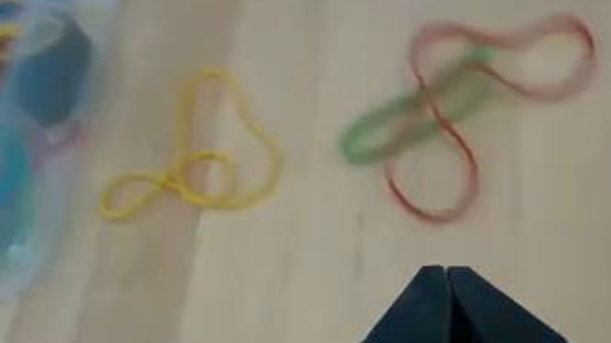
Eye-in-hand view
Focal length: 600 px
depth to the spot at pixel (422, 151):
253 mm
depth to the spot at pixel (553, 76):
251 mm
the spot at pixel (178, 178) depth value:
280 mm
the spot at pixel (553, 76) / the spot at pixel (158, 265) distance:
191 mm
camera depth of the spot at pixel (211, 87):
297 mm
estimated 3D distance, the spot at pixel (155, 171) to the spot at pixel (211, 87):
49 mm
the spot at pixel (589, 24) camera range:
255 mm
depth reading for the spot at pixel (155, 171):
286 mm
